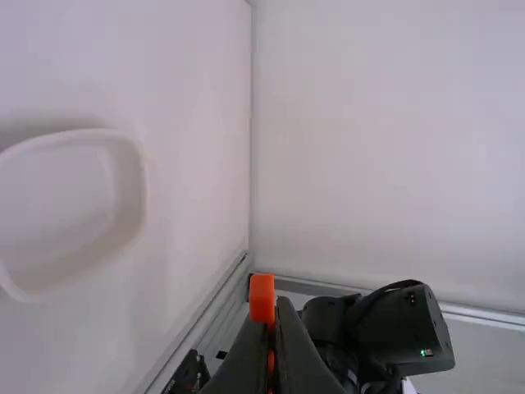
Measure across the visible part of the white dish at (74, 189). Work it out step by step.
Physical size ≈ 14.4 cm
Edge pixels: (73, 130), (73, 278)
Size in the image = 278 - 130 = 148 px
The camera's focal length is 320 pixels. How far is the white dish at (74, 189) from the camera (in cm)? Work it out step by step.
Distance from the camera = focal length * physical size / size in the image = 320 * 14.4 / 148 = 31.1 cm
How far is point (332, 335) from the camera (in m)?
0.26
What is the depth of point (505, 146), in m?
0.77
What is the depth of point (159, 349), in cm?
54.6
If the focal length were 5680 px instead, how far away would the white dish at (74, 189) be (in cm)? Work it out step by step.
Distance from the camera = focal length * physical size / size in the image = 5680 * 14.4 / 148 = 552.6 cm
